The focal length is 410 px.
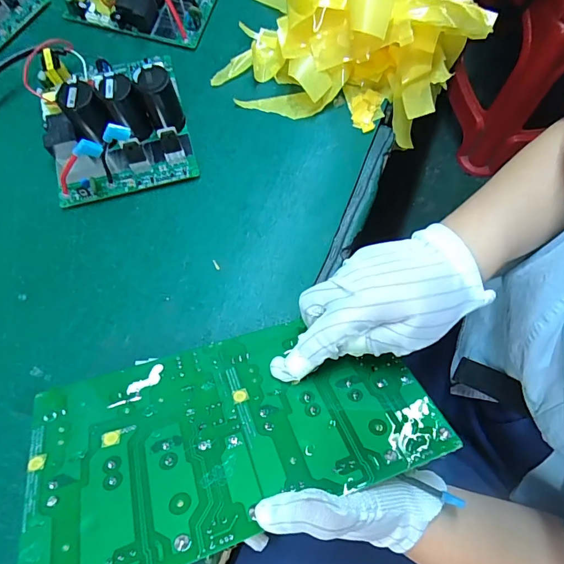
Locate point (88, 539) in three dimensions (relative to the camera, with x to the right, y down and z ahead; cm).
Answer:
(-9.9, 13.3, 21.7)

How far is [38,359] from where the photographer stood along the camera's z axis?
0.342 meters

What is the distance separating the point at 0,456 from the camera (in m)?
0.320

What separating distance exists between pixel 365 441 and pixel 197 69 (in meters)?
0.379

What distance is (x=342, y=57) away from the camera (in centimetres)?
38.0

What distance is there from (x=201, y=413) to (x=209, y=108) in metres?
0.289

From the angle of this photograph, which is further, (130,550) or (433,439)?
(433,439)

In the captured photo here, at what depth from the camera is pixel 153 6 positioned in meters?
0.435

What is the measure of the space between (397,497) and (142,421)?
16.5 cm

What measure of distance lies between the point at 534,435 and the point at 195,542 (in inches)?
10.72

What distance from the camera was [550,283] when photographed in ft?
0.821

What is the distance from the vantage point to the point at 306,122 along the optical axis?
401 millimetres

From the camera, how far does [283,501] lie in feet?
0.684

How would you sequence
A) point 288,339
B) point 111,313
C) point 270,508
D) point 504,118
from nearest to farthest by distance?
point 270,508 < point 288,339 < point 111,313 < point 504,118

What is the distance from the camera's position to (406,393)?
27.0 cm

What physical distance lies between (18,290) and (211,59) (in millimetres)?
279

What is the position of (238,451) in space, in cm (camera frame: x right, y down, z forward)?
(-2.5, 10.2, 24.6)

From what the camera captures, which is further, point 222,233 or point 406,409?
point 222,233

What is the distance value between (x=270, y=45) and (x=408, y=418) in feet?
1.224

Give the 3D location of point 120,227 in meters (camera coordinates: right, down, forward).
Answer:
(-0.138, -0.046, 0.374)

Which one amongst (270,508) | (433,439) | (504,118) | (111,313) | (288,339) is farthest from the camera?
(504,118)

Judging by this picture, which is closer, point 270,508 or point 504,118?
point 270,508

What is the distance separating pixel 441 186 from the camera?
3.813 ft
